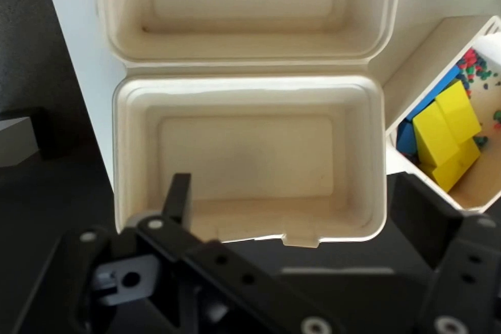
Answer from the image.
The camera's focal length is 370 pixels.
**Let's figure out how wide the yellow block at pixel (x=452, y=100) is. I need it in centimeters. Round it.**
Approximately 3 centimeters.

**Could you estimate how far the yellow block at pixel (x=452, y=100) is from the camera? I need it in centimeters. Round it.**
Roughly 37 centimeters from the viewpoint.

